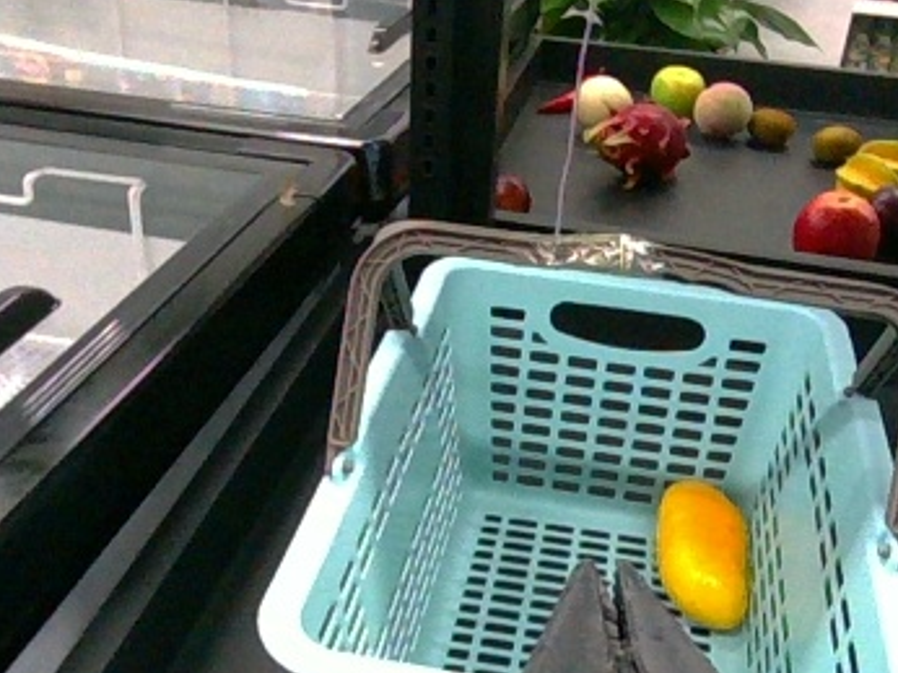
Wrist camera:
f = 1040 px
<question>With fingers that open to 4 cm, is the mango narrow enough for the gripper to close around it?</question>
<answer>Nope.</answer>
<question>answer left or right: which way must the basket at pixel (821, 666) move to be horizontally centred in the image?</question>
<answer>Left.</answer>
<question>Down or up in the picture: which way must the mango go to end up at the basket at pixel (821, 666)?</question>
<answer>Down.</answer>
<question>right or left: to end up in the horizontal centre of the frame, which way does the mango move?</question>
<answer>Left.</answer>
